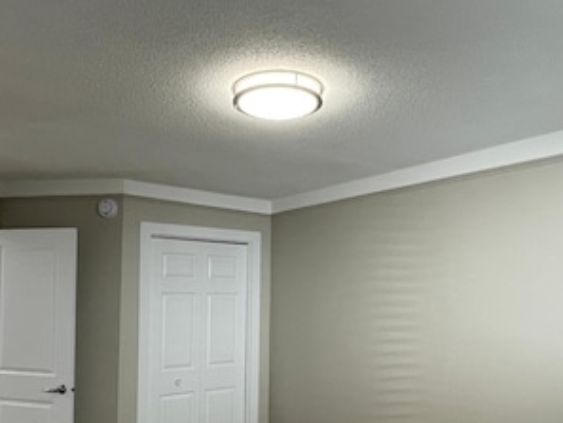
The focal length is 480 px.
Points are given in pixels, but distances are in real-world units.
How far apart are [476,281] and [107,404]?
8.41ft

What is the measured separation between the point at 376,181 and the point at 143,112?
1667mm

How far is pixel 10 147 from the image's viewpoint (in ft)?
8.90

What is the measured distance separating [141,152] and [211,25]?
4.70ft

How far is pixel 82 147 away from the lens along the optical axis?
2.71 m

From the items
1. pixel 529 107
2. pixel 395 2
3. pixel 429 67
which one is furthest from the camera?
pixel 529 107

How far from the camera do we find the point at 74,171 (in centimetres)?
321

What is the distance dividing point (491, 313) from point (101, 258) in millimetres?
2563

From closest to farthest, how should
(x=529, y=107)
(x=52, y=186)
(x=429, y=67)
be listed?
1. (x=429, y=67)
2. (x=529, y=107)
3. (x=52, y=186)

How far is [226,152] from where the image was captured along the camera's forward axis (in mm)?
2827

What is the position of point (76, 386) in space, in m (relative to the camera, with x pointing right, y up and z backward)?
(-1.46, -1.25, -3.23)

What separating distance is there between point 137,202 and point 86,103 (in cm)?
143

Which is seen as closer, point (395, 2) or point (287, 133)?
point (395, 2)

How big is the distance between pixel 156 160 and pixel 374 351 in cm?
186

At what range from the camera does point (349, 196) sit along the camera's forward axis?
11.4ft

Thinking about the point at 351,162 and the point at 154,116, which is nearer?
the point at 154,116

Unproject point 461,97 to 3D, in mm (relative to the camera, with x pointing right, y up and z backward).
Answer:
(726, 438, -2087)

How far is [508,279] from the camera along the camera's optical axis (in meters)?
2.55

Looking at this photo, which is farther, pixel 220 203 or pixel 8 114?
pixel 220 203

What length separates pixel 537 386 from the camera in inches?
92.2

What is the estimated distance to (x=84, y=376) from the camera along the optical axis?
3265mm

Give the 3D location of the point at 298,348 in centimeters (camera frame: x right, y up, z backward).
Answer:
(13, -111, -375)

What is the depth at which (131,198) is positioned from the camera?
346 cm
